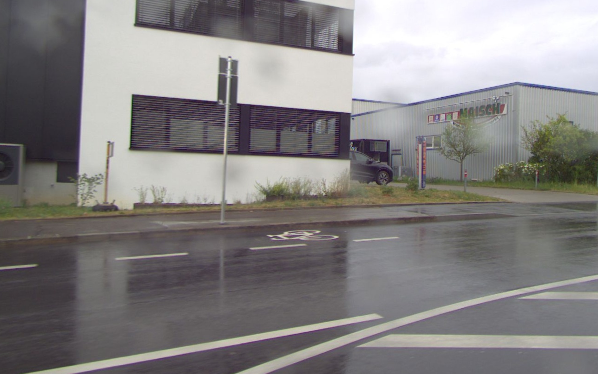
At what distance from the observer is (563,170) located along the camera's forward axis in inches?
995

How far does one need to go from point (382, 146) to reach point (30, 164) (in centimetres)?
2806

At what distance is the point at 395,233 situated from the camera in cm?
863

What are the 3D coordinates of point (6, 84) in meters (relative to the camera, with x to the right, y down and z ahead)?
(-8.54, -2.85, 12.75)

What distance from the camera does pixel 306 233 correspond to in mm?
8418

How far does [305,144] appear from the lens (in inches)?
643

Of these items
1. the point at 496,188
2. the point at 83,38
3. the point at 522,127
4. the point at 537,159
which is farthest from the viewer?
the point at 522,127

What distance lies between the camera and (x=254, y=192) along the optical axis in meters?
13.5

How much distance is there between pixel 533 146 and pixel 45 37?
957 inches

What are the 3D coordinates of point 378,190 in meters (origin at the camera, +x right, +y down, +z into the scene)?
(2.65, 0.09, 15.50)

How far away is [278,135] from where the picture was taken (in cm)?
1595

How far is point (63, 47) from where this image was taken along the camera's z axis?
43.5 feet

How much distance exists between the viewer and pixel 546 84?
2907 centimetres

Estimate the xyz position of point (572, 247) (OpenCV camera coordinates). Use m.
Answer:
(13.99, 2.96, 24.25)

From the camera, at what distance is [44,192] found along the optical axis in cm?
1349

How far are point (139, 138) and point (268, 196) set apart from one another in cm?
454

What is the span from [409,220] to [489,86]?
22499 millimetres

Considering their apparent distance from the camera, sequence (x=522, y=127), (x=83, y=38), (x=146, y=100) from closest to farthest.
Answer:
1. (x=83, y=38)
2. (x=146, y=100)
3. (x=522, y=127)

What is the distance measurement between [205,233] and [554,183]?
66.9 ft

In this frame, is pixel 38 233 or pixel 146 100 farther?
pixel 146 100

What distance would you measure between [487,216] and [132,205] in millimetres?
9200

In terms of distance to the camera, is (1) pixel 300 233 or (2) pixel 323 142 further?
(2) pixel 323 142

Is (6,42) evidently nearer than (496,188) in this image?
Yes
